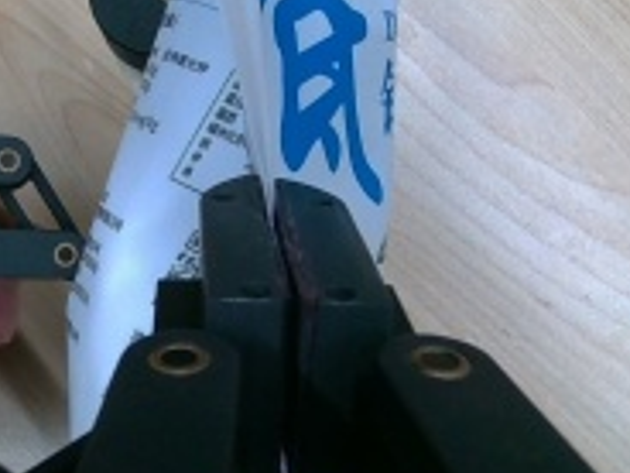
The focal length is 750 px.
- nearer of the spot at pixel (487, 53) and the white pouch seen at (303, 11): The white pouch seen at (303, 11).
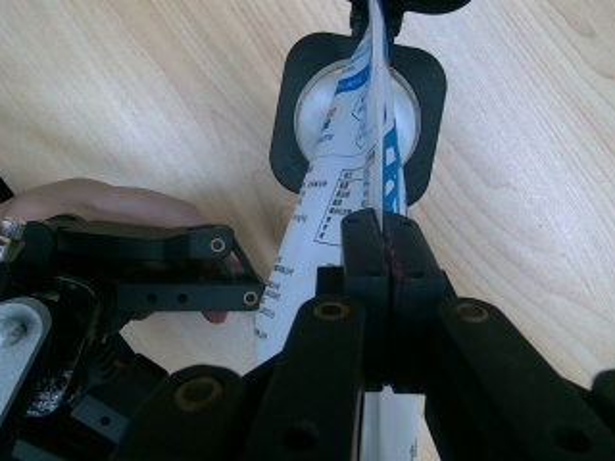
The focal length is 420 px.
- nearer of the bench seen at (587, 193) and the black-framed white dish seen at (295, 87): The black-framed white dish.
